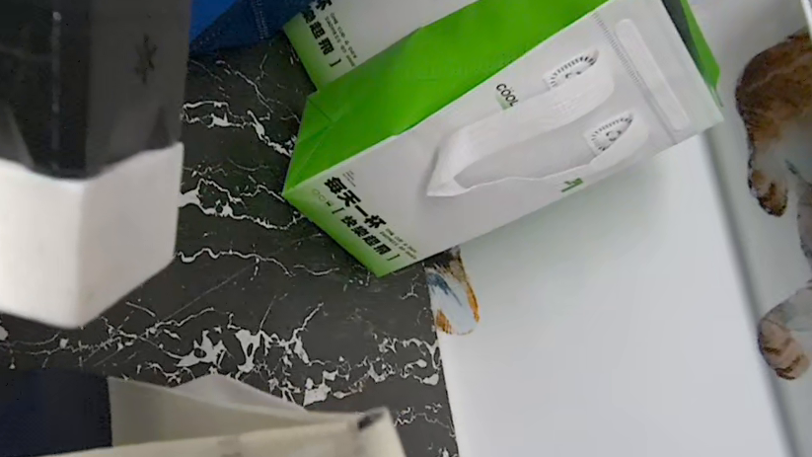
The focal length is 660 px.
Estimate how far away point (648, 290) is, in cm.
52.2
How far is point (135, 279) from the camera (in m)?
0.100
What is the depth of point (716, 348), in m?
0.491
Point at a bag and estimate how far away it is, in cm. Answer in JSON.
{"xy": [548, 85], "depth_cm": 37.9}
